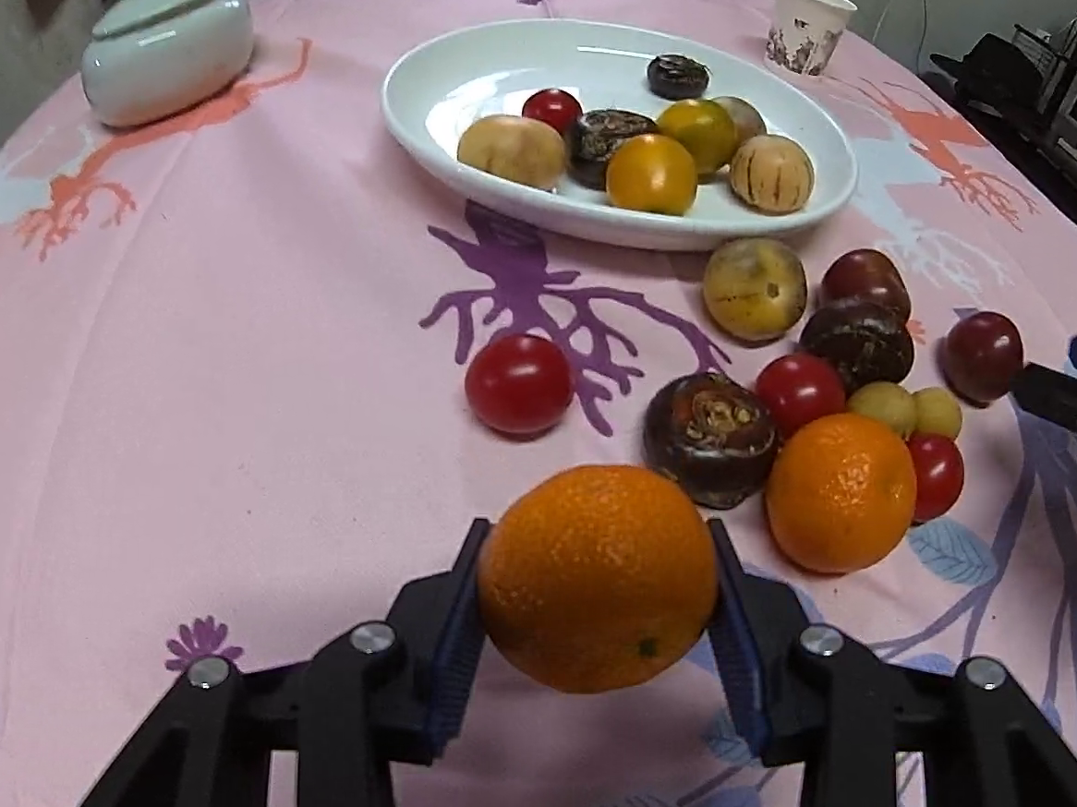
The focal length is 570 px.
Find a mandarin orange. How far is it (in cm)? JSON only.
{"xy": [599, 578], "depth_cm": 8.7}
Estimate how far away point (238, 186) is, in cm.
22.4
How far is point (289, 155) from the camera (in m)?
0.242
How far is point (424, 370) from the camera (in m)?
0.181
